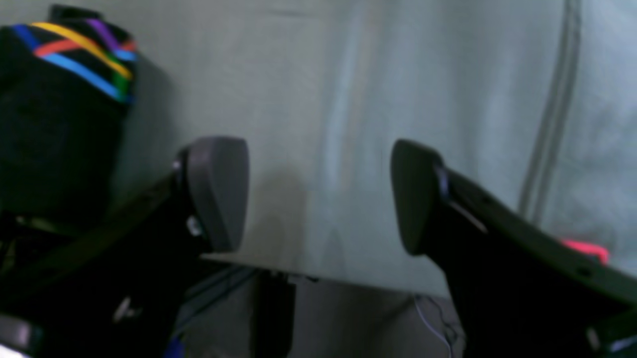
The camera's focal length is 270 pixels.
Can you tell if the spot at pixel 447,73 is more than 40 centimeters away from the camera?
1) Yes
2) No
2
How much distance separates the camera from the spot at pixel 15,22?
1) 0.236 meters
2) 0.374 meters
1
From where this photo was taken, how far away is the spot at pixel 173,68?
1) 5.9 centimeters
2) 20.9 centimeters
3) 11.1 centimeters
2
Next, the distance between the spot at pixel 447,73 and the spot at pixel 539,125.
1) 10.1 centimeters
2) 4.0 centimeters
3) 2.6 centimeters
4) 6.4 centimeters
4
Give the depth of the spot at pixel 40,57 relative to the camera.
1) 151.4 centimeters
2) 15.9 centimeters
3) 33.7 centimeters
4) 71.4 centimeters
2
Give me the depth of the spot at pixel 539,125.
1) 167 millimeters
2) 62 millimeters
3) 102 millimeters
1
